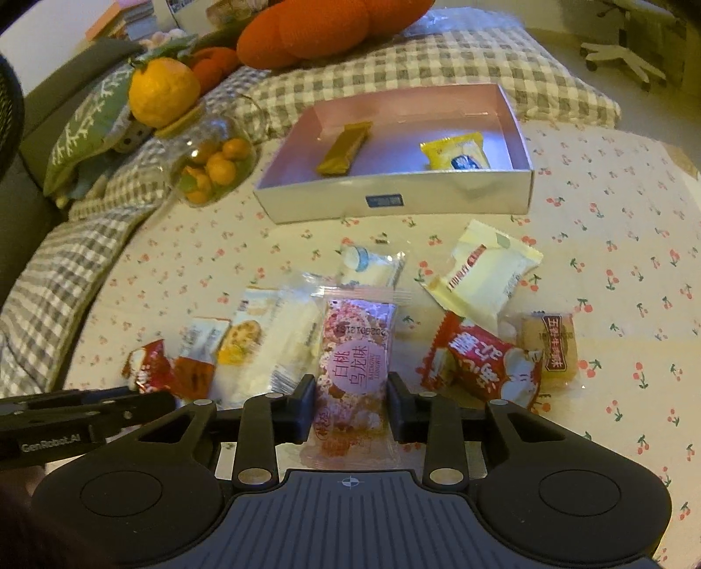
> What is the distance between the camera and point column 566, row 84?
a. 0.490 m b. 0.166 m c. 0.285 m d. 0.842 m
c
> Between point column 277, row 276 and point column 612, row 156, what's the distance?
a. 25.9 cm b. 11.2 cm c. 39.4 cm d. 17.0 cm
c
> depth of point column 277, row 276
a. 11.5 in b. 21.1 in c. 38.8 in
a
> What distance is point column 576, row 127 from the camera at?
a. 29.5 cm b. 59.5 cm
a
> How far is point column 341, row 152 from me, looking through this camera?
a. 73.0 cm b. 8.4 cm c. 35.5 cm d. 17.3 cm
c
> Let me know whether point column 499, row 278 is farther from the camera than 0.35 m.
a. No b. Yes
a
